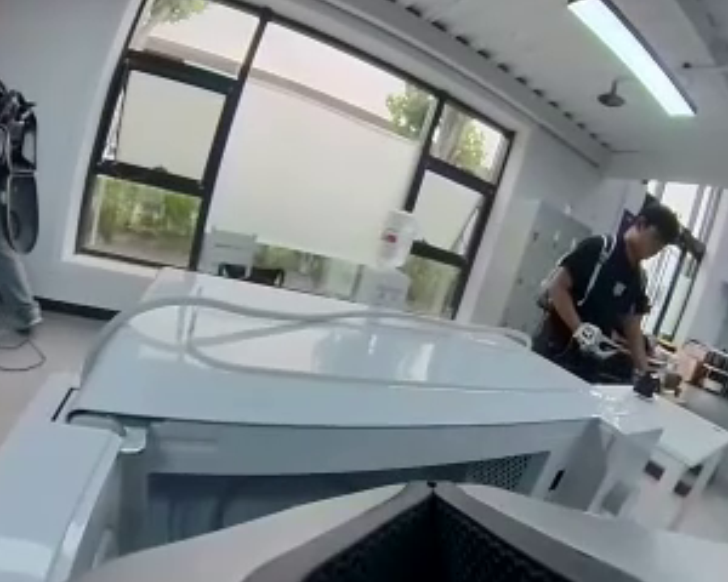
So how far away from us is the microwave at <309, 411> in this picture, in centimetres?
18.9

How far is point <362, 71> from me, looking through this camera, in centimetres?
301.7

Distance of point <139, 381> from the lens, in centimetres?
16.8

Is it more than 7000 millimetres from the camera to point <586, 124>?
no

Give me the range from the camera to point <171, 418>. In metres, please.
0.151

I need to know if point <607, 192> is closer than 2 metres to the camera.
no

